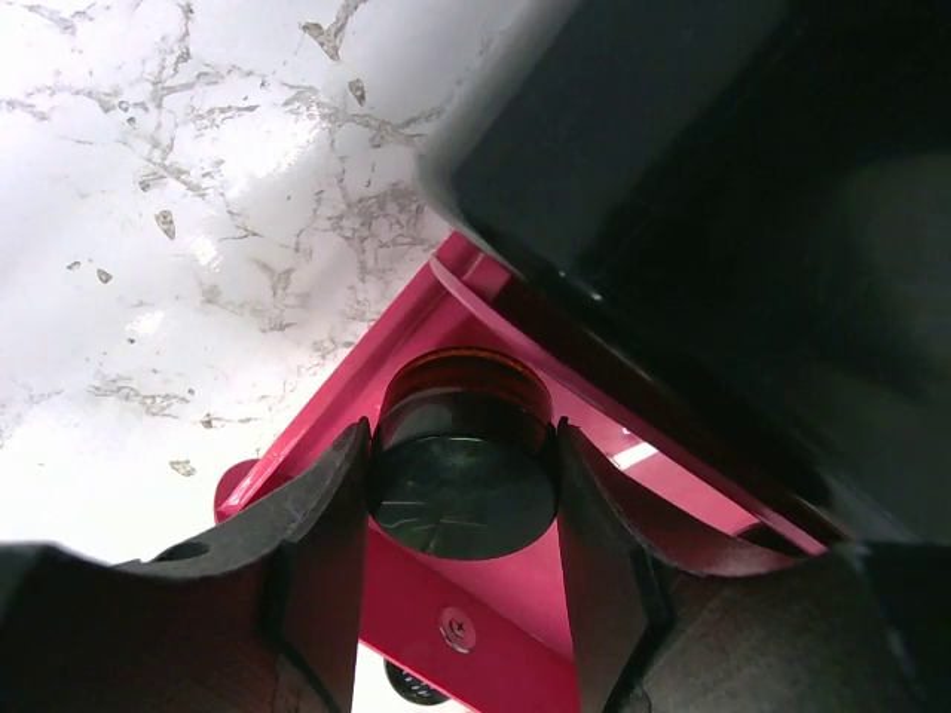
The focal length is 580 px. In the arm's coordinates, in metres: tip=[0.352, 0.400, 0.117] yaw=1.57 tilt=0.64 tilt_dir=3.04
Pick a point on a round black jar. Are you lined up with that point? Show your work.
Round black jar: at (464, 473)
Going straight down, the gripper lands at: (465, 438)
Offset right in the picture ≈ -0.001 m
Offset up in the picture ≈ 0.000 m
Picture right, in the arm's axes = (cos(yaw), sin(yaw)) = (cos(1.57), sin(1.57)) = (0.001, 1.000)
Picture up, in the arm's axes = (-sin(yaw), cos(yaw)) = (-1.000, 0.001)
Move = offset right × picture right + offset up × picture up = -0.001 × (0.001, 1.000) + 0.000 × (-1.000, 0.001) = (0.000, -0.001) m
Target = tip + move = (0.352, 0.400) + (0.000, -0.001) = (0.352, 0.399) m
Distance to move = √(0.000² + (-0.001)²) = 0.001 m
Lined up (within 0.02 m)? 0.001 < 0.02, so yes
